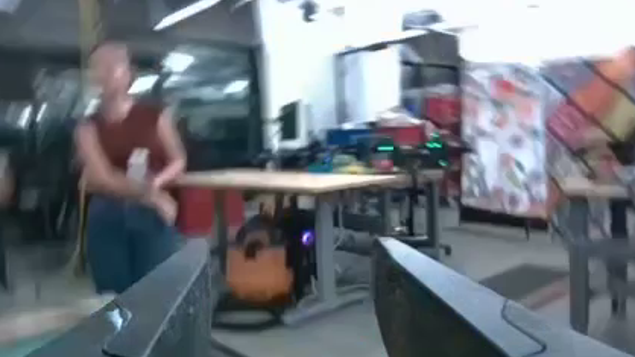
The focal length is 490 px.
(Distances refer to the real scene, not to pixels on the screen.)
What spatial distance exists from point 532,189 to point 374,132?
123.0cm

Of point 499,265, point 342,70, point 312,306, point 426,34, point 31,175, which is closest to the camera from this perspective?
point 312,306

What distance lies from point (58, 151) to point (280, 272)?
81.45 inches

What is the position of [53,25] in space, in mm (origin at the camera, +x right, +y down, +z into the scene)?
(-2202, -1287, 3888)

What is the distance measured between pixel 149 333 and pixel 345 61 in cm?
501.8

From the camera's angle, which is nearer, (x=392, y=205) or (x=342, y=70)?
(x=392, y=205)

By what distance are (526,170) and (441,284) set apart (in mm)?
4077

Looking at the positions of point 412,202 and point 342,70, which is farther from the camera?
point 342,70

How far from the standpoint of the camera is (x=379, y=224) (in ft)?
11.621

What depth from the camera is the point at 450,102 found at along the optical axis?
429.5cm

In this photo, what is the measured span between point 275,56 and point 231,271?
2.473 meters

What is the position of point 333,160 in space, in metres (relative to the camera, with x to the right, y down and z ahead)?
(0.110, -0.141, 3.881)

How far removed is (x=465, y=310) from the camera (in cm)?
7.6

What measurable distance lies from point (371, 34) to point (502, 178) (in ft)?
6.526

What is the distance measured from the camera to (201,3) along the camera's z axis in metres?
4.673

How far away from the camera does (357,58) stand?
15.918 ft

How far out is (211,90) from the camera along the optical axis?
15.355 feet

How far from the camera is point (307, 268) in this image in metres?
3.379

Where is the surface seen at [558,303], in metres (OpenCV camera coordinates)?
(1.518, 0.795, 3.331)

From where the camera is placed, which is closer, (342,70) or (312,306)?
(312,306)

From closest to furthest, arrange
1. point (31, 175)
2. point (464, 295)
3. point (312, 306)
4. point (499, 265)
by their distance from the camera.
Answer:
point (464, 295) < point (312, 306) < point (31, 175) < point (499, 265)

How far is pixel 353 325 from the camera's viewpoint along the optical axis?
3.073 meters

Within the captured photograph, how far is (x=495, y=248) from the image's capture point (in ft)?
15.474
